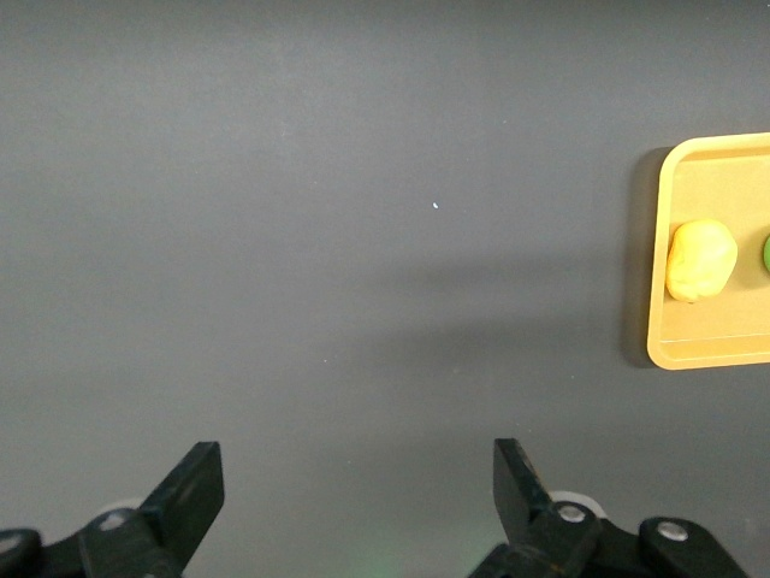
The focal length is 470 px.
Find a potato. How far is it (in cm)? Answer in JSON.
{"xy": [700, 258], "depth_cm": 49.6}
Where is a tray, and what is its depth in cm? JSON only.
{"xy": [710, 352], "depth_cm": 55.3}
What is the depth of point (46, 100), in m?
0.481
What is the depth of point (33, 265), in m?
0.524
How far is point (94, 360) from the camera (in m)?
0.554
